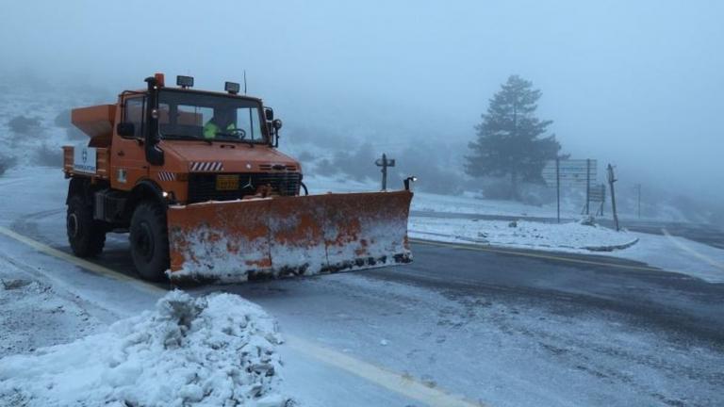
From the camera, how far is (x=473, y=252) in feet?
38.0

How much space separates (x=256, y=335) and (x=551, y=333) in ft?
8.83

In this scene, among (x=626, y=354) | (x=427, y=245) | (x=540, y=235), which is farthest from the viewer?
(x=540, y=235)

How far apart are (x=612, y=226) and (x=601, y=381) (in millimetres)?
23741

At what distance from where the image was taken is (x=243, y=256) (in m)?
6.41

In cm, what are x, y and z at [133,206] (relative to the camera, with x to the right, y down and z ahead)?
(-301, 4, 789)

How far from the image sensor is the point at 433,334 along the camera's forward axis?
5.34 m

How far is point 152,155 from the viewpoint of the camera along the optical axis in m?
7.20

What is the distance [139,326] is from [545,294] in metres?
4.87

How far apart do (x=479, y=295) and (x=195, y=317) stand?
3.62m

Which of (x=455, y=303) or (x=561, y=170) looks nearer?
(x=455, y=303)

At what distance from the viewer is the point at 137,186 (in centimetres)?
748

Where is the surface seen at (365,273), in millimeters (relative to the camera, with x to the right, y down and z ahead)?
(46, 983, 8375)

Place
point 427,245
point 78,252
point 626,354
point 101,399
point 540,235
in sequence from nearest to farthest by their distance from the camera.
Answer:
point 101,399
point 626,354
point 78,252
point 427,245
point 540,235

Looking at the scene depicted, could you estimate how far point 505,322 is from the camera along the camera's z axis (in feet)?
19.1

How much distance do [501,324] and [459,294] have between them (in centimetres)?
140

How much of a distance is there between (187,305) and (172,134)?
3450 millimetres

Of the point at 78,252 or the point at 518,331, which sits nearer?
the point at 518,331

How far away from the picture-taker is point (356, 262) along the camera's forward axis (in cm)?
712

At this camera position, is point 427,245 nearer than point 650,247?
Yes

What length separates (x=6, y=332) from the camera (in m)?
4.97

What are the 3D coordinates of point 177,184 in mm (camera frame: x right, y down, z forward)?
(-2100, -220, 6820)

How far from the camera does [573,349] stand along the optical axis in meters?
5.04
